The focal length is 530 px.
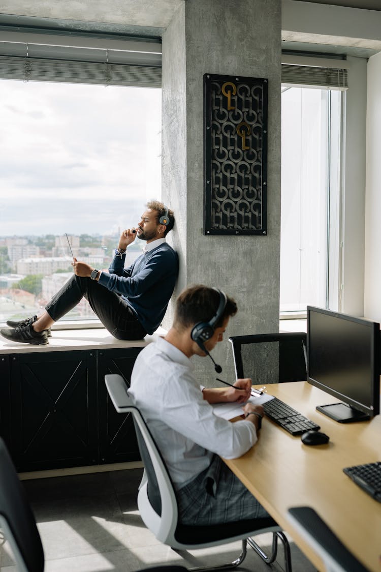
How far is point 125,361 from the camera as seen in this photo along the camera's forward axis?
3.20 meters

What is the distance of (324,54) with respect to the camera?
3936mm

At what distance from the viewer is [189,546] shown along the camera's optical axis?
1719mm

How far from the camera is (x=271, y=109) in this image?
3.28 metres

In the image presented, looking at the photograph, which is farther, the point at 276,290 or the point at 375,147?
the point at 375,147

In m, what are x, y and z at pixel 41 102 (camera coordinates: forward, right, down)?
(3.54, -0.99, -1.22)

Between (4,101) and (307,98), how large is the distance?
7.20 ft

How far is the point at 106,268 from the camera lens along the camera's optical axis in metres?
3.71

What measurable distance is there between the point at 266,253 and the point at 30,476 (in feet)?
6.34

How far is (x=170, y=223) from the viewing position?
11.2ft

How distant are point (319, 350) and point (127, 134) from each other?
2.30 m

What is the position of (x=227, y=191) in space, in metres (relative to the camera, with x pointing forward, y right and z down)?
(3.20, 0.22, -0.57)

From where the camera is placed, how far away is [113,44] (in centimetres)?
352

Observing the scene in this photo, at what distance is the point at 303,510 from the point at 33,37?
3288 mm

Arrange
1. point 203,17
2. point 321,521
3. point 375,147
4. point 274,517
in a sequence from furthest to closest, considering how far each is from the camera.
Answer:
1. point 375,147
2. point 203,17
3. point 274,517
4. point 321,521

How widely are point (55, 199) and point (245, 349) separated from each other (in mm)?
1818

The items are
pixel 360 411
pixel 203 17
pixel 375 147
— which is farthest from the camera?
pixel 375 147

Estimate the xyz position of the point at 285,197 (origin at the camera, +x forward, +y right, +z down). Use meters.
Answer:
(4.12, 0.73, -0.69)

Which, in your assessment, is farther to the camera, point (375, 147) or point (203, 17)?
point (375, 147)

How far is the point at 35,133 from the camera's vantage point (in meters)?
3.55

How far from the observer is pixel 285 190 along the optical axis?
4.11 meters

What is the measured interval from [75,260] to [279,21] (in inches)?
74.9
